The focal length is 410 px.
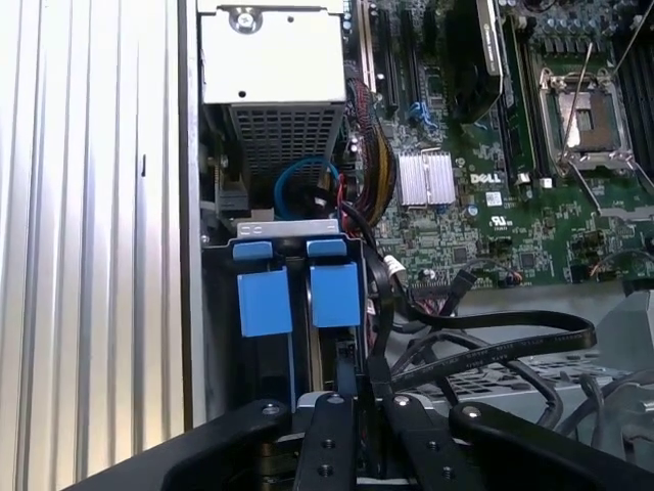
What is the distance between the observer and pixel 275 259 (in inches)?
6.87

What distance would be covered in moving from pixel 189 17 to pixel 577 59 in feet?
1.136

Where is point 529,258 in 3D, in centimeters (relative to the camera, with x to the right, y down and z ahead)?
(16.5, 0.7, 32.8)

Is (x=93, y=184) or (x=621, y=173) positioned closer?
(x=93, y=184)

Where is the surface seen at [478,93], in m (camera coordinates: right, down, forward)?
(0.107, -0.110, 0.284)

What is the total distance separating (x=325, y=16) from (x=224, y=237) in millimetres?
112

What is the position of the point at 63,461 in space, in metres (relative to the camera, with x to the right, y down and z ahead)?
(-0.188, 0.151, 0.285)

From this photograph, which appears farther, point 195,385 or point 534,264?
point 534,264

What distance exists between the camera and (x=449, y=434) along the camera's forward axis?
0.309 feet

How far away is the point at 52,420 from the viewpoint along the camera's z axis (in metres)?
0.288

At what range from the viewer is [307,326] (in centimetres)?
17.8

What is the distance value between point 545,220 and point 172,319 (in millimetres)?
312

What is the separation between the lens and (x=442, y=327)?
0.969 ft

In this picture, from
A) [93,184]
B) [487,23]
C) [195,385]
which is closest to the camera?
[195,385]

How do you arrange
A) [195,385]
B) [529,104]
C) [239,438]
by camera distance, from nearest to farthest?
[239,438]
[195,385]
[529,104]

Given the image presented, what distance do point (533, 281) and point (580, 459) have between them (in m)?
0.268

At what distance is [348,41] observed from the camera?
332 mm

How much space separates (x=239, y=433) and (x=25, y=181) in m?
0.321

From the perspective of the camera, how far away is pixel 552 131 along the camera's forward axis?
0.347 meters

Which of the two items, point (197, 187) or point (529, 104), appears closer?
point (197, 187)

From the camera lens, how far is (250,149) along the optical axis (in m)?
0.219

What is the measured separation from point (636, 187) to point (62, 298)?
0.480m

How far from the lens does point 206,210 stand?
179 millimetres
